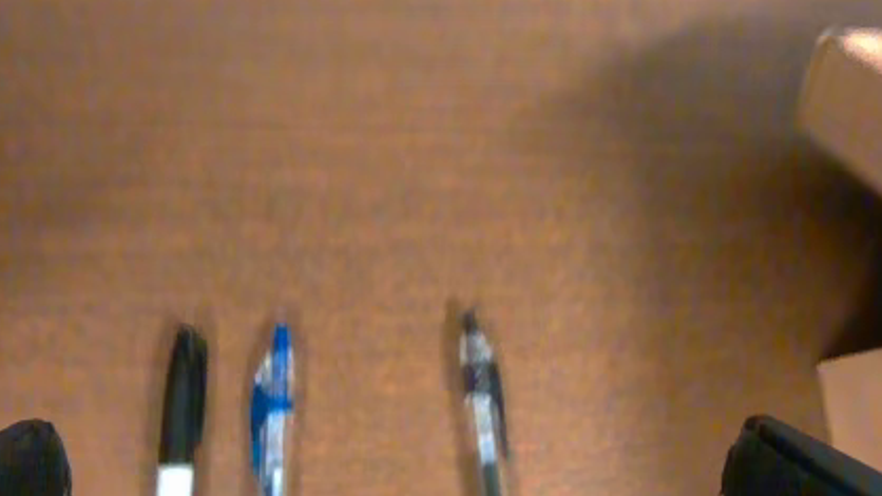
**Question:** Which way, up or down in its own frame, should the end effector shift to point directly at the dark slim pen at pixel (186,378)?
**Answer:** It's down in the gripper's frame.

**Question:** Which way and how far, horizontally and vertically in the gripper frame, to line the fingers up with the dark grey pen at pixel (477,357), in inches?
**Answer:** Shift 1.1 in right and 3.6 in down.

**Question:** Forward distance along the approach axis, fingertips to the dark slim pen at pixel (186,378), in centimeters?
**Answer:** 13.0 cm forward.

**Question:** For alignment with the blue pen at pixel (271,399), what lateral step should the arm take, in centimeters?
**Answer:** Around 4.9 cm left.

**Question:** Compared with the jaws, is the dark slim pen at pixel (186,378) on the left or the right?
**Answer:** Left, as far as I can tell.

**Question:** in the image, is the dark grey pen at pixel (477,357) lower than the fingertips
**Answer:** No.

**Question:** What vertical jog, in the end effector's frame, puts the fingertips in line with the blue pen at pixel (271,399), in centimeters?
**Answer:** Shift 10.0 cm down.

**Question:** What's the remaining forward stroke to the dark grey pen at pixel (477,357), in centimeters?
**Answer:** 14.2 cm or so.

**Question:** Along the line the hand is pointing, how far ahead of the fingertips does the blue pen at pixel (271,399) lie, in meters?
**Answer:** Roughly 0.126 m ahead of the tips.

